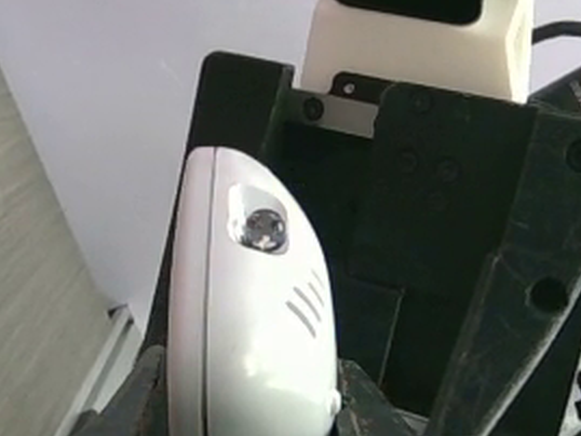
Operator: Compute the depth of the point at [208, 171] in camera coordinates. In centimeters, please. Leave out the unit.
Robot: 10.7
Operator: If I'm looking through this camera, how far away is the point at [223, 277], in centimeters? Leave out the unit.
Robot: 9.3
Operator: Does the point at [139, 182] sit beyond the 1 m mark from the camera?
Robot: no
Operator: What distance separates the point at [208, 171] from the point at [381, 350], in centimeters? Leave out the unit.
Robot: 11.9
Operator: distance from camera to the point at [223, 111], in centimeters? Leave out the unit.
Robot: 21.3
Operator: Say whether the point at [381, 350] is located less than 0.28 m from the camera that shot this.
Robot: yes
